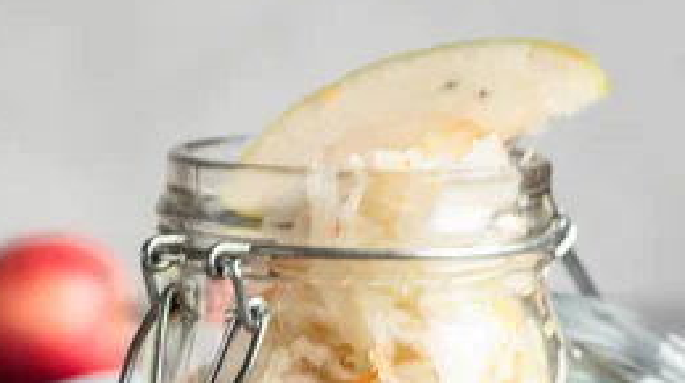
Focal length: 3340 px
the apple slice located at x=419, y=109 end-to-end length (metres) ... 0.077
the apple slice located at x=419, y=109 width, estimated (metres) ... 0.020
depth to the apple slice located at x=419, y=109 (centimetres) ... 65.6
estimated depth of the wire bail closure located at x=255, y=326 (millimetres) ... 647
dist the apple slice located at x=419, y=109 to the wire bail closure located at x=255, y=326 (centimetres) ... 5.4
